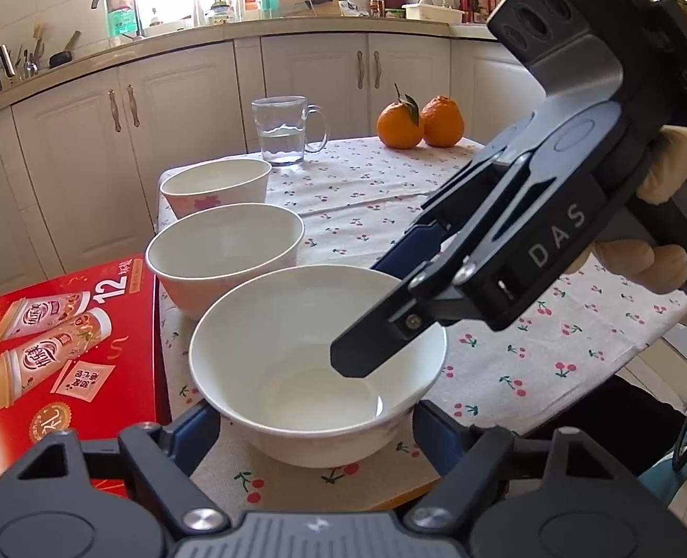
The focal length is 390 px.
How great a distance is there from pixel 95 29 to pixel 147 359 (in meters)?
1.637

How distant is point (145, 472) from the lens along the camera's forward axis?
68 mm

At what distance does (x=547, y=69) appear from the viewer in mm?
132

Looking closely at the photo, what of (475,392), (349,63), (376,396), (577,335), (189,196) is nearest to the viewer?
(376,396)

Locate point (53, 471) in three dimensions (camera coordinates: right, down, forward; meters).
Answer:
(-0.070, 0.045, 0.065)

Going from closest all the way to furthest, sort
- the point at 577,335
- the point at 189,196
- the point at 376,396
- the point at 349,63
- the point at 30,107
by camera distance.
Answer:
the point at 376,396, the point at 577,335, the point at 189,196, the point at 30,107, the point at 349,63

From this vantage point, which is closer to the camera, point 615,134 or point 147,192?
point 615,134

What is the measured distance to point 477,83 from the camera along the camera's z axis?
4.201 feet

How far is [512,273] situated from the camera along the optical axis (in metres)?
0.091

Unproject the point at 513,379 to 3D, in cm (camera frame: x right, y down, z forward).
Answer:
(10.0, 5.6, 20.6)

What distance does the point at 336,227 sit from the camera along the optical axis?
1.224ft

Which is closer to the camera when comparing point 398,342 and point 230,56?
point 398,342

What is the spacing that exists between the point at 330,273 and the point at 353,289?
15 millimetres

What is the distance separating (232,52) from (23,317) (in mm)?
1061

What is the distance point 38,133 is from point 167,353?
116.5 centimetres

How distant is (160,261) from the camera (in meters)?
0.244

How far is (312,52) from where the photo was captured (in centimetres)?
115.1

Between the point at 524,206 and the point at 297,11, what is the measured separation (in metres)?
1.713

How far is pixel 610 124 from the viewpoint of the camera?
0.261 ft

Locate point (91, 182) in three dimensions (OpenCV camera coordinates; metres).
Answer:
(-0.807, -0.332, 1.042)

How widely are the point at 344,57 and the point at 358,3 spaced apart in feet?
2.034

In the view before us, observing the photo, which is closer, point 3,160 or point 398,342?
point 398,342

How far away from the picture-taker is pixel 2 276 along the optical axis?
3.295 ft
